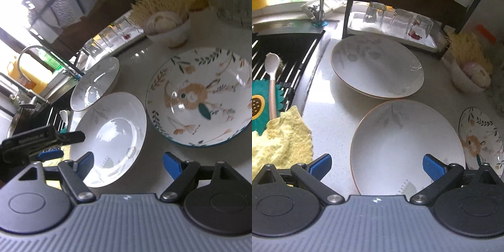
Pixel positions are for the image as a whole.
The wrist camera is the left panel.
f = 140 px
Give me the range from the camera to the surface at (162,46). [centimetres] A rough figure will do.

About 32 centimeters.

Please determine how far apart the surface at (124,18) and the floral bowl near (203,96) are. [centimetres] A rough figure will do.

About 36 centimeters.

What's the distance from my viewpoint to the floral bowl near (203,96) in centimetres? A rough figure will do.

About 20 centimeters.

closer one? the surface at (219,87) / the surface at (58,49)

The surface at (219,87).

How much distance separates the camera from the surface at (114,63) in centimetres? A rough figure will do.

About 36 centimeters.

Quick check: how far is the surface at (58,49) from the surface at (162,46) in centimetres? A rough figure will do.

About 38 centimeters.

